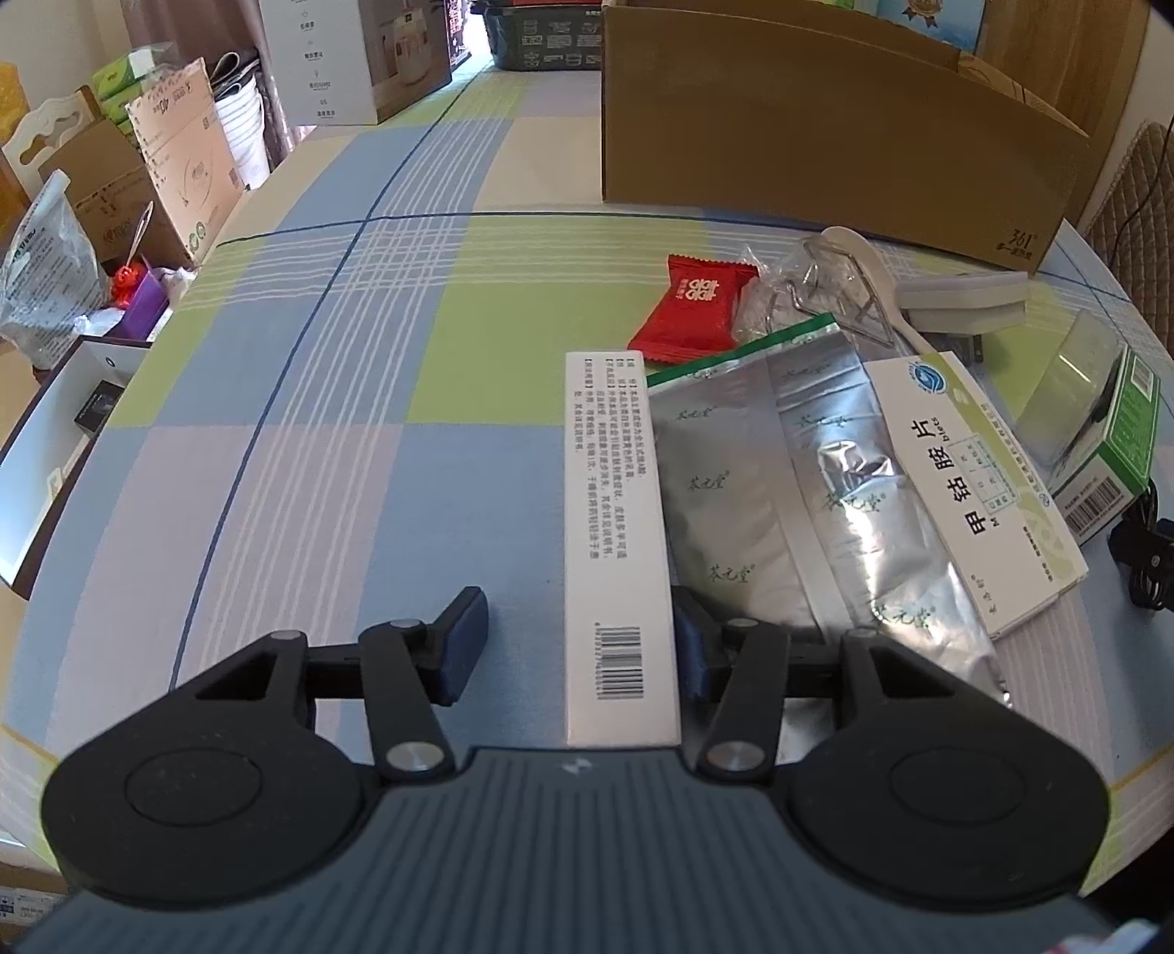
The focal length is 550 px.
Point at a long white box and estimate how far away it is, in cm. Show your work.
Pixel: (615, 514)
Edge pixels: (564, 550), (666, 548)
Span in the image = sqrt((666 - 564)^2 + (550 - 548)^2) = 102 px
Real span: about 2.6 cm
Depth = focal length * real span / span in the image = 550 * 2.6 / 102 = 14.0 cm
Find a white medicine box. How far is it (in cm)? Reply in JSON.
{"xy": [976, 485], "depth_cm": 16.3}
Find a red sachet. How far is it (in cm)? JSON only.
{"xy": [694, 309], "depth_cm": 22.4}
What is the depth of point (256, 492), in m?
0.196
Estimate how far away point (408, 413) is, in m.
0.219
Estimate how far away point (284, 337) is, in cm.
25.1
